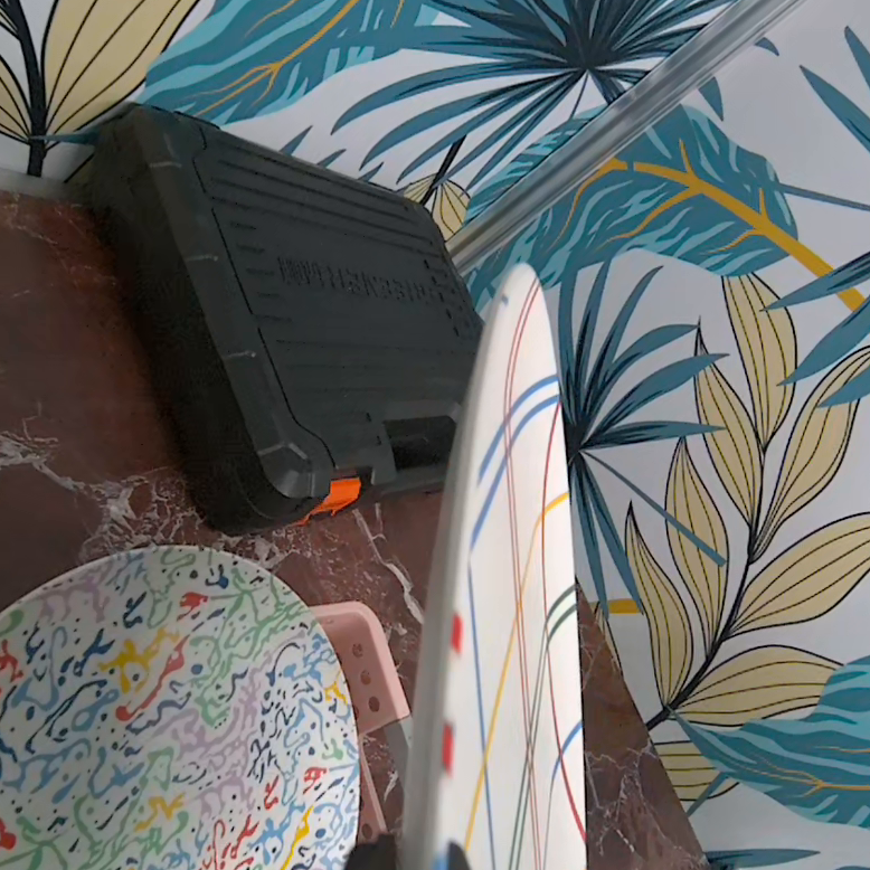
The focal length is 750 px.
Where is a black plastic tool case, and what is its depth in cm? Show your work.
Location: (295, 292)
Edge pixels: (241, 140), (367, 495)
Span in the image = √((367 − 241)² + (495 − 140)²) = 377 px
Real span ≈ 26.8 cm
Depth = focal length × real span ÷ span in the image = 750 × 26.8 ÷ 377 = 53.3 cm
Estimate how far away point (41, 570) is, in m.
0.39
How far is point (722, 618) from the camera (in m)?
0.81
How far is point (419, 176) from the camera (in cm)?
77.5
